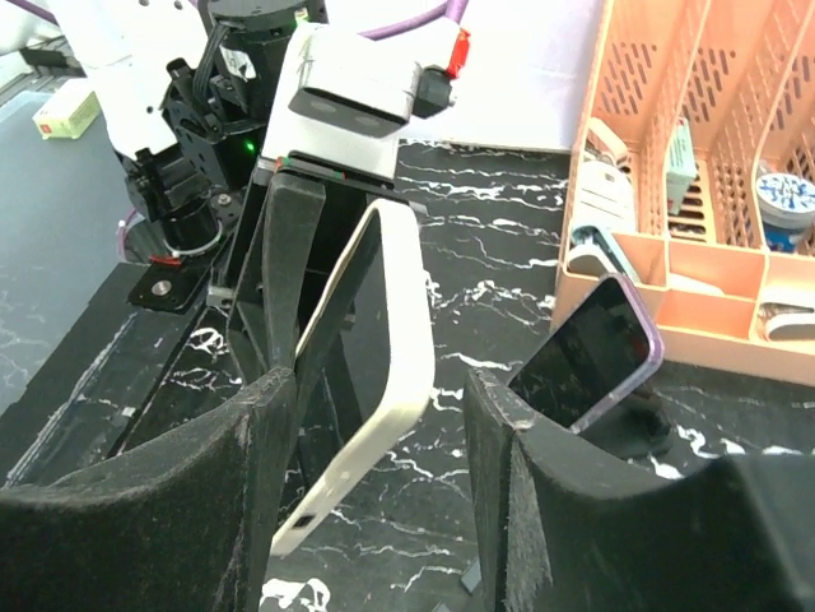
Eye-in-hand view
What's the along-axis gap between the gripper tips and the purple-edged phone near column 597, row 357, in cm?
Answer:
12.8 centimeters
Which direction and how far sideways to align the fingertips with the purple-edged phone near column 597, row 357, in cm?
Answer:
right 13.7 centimeters
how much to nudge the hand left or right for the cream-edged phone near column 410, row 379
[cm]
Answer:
right 0.9 centimeters
